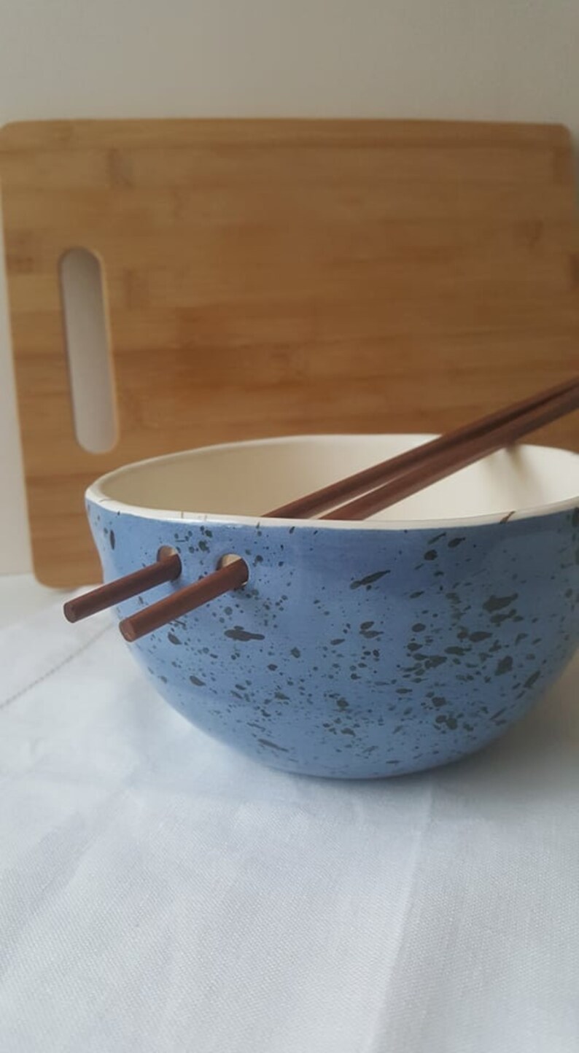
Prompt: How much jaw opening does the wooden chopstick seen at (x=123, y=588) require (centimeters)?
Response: 0.6 cm

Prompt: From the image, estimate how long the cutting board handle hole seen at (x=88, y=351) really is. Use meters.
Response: 0.110 m

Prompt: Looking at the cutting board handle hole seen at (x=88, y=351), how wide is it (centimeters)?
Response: 2.3 cm

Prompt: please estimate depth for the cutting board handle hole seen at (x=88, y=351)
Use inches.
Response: 23.7 in

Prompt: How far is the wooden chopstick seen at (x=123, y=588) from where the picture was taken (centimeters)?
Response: 32.9 cm

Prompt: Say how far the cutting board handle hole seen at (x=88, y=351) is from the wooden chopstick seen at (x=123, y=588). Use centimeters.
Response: 30.1 cm

